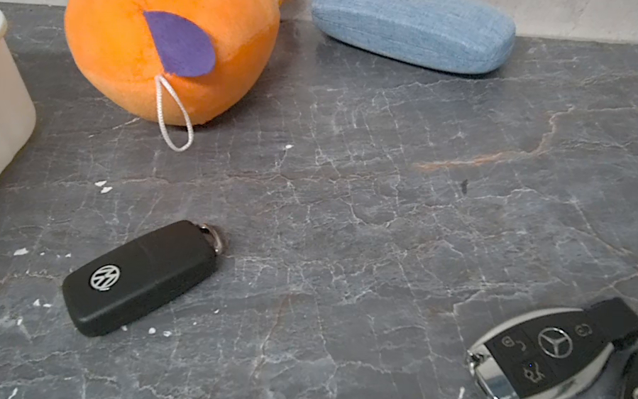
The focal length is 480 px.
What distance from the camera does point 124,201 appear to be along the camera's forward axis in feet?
0.912

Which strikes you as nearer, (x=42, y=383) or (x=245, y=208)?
(x=42, y=383)

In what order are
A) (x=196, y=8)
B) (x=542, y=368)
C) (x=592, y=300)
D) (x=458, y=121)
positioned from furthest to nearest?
(x=458, y=121), (x=196, y=8), (x=592, y=300), (x=542, y=368)

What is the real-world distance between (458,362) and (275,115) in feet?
0.641

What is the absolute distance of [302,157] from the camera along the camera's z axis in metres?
0.289

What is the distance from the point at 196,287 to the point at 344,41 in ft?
0.716

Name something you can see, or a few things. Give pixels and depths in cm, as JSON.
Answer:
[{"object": "blue-grey oblong case", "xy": [412, 23], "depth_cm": 32.6}, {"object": "orange plush toy", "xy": [165, 33], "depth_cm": 25.1}, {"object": "chrome-edged star-badge key", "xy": [548, 358], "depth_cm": 16.9}]

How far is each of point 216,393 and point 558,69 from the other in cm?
30.0

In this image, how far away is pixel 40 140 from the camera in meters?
0.328

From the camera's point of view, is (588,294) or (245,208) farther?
(245,208)

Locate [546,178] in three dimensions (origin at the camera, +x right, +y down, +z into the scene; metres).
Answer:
(0.128, -0.011, 0.257)

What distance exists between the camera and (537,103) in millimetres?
305

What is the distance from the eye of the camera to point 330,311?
213mm

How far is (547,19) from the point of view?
0.388 meters

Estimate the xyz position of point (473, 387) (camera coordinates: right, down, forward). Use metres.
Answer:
(0.061, 0.070, 0.180)

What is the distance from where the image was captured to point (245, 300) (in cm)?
22.2

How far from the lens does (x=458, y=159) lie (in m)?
0.274

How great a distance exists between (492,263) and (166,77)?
0.607 ft
